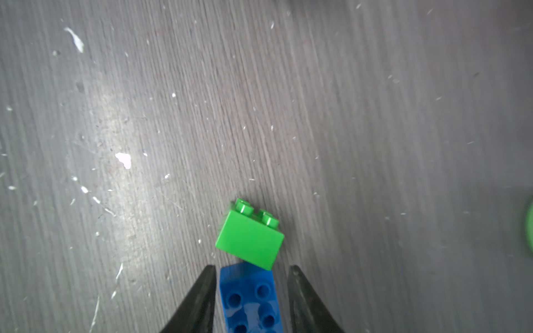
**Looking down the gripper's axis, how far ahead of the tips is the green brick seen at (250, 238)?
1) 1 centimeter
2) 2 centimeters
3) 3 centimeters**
1) 1 centimeter

